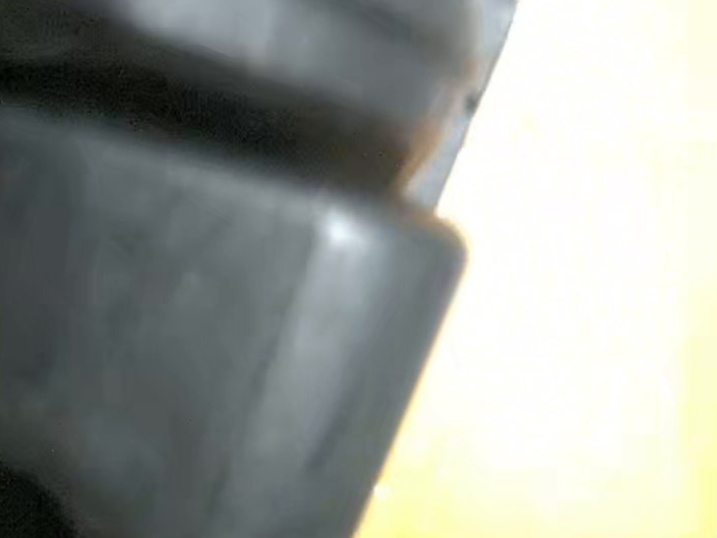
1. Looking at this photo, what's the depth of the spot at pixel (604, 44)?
About 0.259 m
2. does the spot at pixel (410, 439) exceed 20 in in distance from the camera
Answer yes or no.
No
